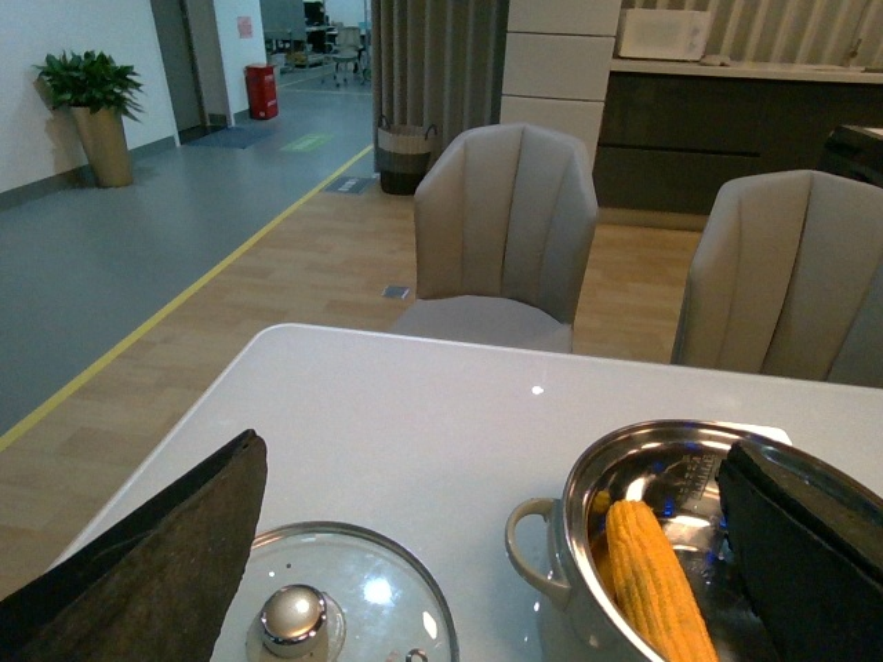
How far above or below the gripper's pointing line does the lid located at (388, 610) sit in the in-hand camera?

34.5 cm down

In the gripper's frame of reference, is the pot located at (664, 462) up or down from the jaws' axis, and how much?

23.5 cm down

whats the distance gripper tips -> the corn located at (654, 593)

Approximately 29.8 cm

How far do I shift left or right to line up with the pot located at (664, 462)?

17.0 cm to the right

I'm aiming for the lid located at (388, 610): left or right from here?

Left

Along the approach direction, how far is the pot located at (664, 462) past the fingertips?

Approximately 25.1 cm

